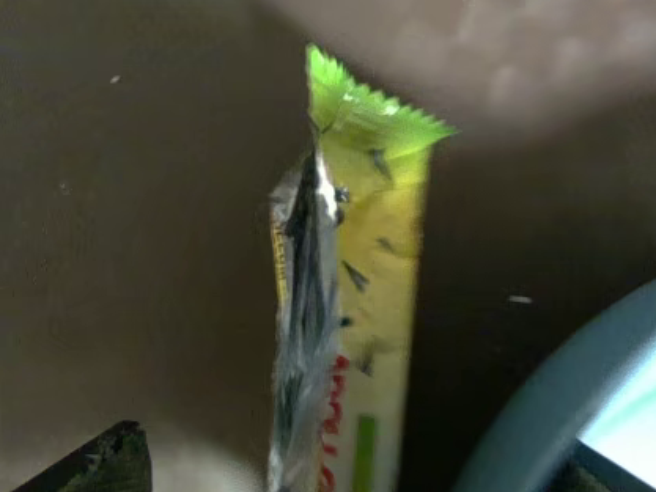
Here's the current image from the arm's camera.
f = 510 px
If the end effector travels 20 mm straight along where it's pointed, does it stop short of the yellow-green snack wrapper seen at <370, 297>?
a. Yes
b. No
a
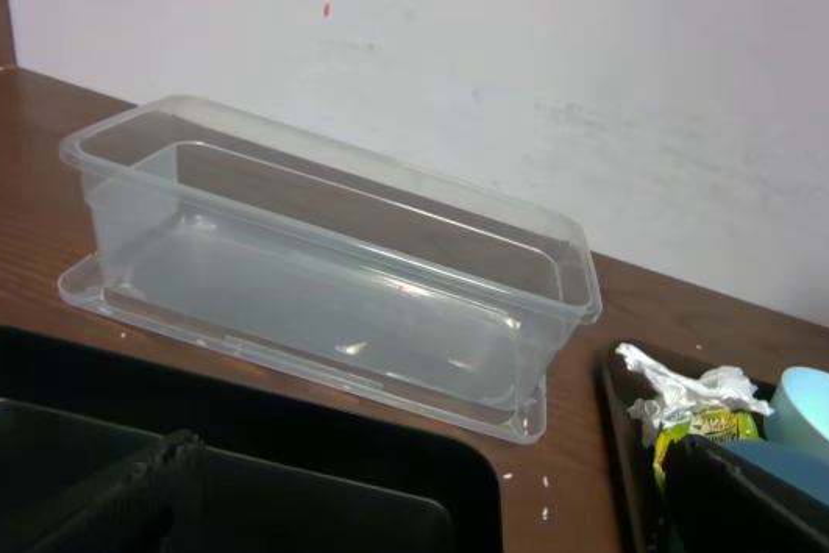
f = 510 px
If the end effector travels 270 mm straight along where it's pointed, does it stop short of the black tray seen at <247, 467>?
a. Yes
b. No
b
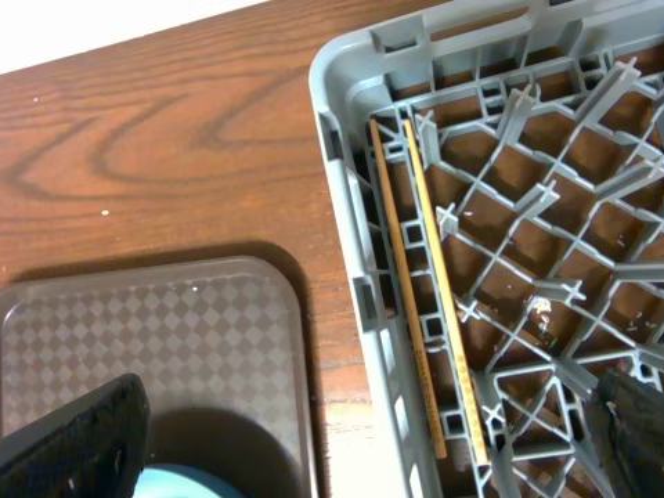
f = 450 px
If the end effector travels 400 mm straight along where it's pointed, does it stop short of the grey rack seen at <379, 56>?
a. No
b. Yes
a
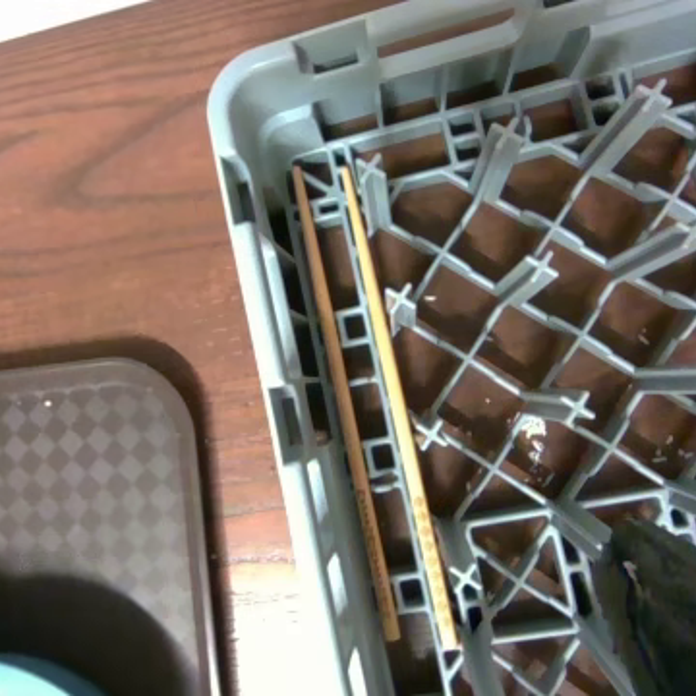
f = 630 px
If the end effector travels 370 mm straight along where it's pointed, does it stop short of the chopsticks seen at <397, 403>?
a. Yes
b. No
b
